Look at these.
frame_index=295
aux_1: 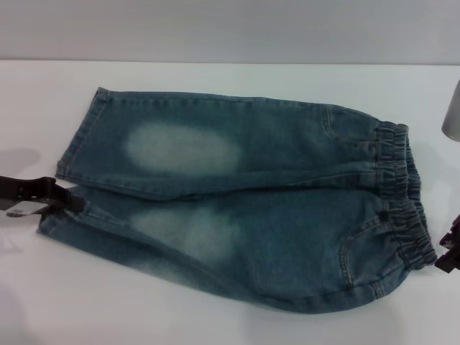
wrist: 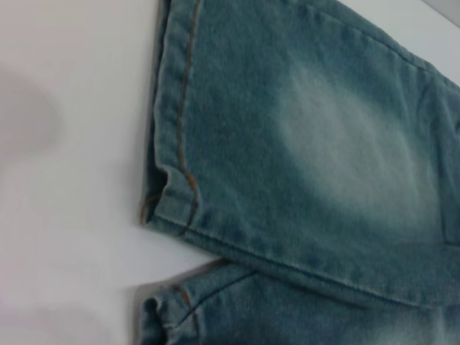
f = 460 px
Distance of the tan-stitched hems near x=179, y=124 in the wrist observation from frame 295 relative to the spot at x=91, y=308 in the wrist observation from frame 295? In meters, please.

0.087

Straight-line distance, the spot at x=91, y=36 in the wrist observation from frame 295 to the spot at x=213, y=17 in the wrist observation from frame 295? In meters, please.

0.073

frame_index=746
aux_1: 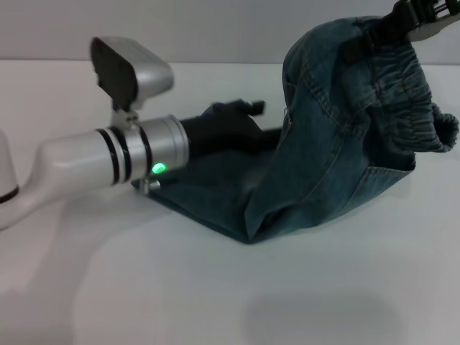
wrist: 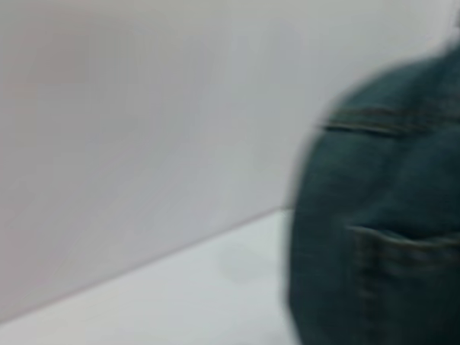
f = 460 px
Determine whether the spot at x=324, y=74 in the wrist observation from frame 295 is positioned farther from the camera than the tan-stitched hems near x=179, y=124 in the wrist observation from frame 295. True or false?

True

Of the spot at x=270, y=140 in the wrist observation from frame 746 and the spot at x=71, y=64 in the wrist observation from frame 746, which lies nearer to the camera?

spot at x=71, y=64 in the wrist observation from frame 746

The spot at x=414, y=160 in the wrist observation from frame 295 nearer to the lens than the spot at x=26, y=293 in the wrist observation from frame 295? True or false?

False

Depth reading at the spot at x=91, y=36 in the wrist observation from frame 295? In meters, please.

0.203

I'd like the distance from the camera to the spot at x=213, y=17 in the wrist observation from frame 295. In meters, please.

0.249

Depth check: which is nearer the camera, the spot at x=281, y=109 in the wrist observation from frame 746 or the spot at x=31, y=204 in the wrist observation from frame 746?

spot at x=31, y=204 in the wrist observation from frame 746

